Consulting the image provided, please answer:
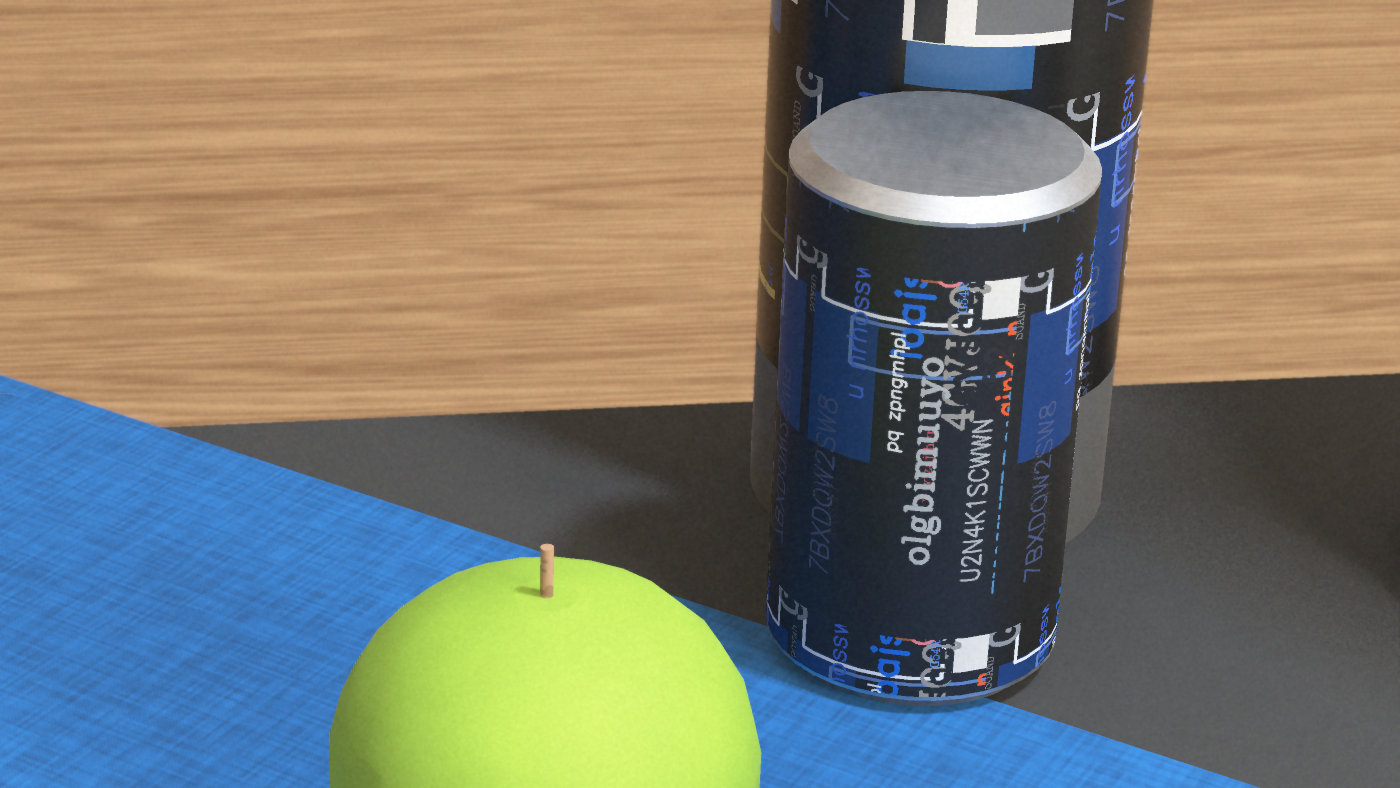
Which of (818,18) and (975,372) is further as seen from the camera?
(818,18)

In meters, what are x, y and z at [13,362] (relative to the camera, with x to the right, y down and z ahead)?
(-0.543, -0.025, 2.445)

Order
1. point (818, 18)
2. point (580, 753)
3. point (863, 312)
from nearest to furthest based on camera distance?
1. point (580, 753)
2. point (863, 312)
3. point (818, 18)

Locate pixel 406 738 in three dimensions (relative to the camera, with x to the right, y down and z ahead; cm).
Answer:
(-5.3, 6.2, 55.6)

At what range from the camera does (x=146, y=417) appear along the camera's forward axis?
7.775 feet

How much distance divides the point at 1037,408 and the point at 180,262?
6.689 feet

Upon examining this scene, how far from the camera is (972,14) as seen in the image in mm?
673

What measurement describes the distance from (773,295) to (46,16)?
2518 mm

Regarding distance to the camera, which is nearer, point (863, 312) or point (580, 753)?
point (580, 753)

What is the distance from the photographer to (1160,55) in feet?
10.294

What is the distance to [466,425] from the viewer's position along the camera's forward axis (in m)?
0.794

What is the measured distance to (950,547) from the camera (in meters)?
0.658

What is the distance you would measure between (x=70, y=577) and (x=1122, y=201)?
25.9 centimetres

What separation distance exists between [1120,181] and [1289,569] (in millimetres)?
105

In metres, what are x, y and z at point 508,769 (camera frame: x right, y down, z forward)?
(-0.034, 0.067, 0.548)

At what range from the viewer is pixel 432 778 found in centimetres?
55.2

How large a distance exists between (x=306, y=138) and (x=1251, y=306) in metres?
0.886

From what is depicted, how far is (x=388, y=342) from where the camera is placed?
2.498 metres

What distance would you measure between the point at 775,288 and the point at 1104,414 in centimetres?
8.7

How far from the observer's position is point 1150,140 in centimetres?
293.4

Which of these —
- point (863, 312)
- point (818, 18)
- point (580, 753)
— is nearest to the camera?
point (580, 753)

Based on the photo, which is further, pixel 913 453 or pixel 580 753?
pixel 913 453

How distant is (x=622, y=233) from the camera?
270.4cm
